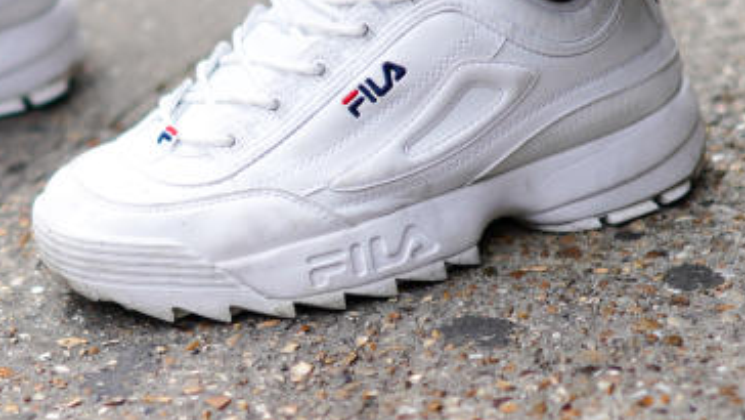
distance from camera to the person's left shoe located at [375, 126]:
115 cm
